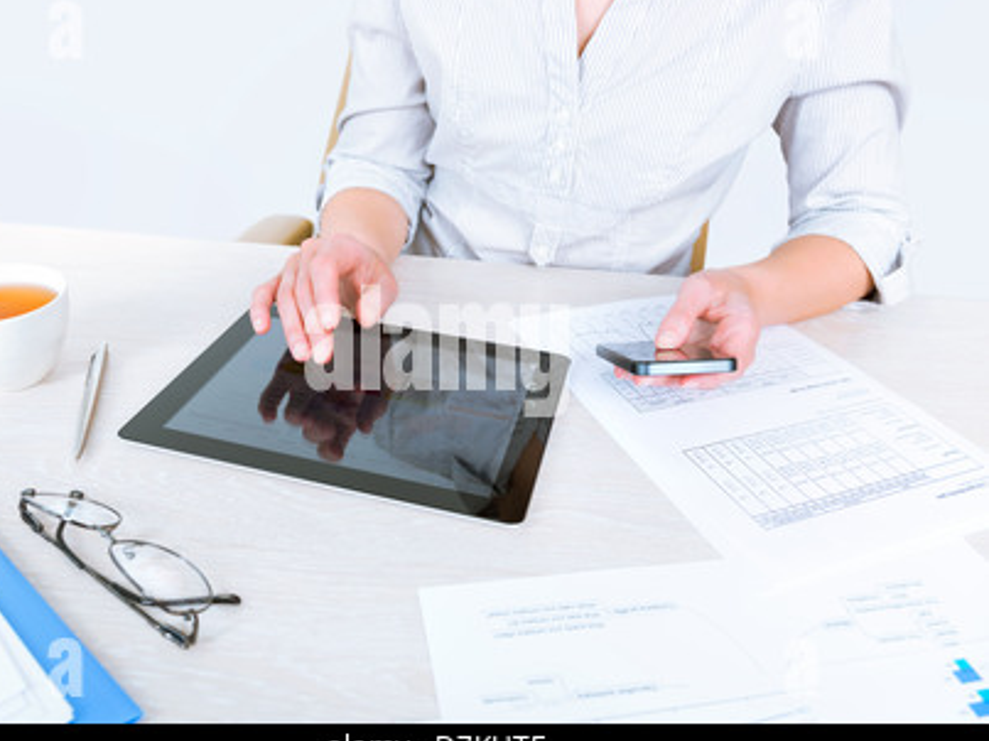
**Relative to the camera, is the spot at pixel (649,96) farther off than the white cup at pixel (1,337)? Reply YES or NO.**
YES

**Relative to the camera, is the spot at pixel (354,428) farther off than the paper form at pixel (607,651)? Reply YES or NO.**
YES

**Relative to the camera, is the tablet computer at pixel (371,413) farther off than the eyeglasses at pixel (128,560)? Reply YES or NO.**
YES

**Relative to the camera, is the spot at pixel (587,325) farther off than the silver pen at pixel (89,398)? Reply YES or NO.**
YES

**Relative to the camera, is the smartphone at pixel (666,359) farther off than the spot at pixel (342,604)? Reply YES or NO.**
YES

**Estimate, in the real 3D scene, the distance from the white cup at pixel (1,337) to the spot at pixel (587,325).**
approximately 42 cm

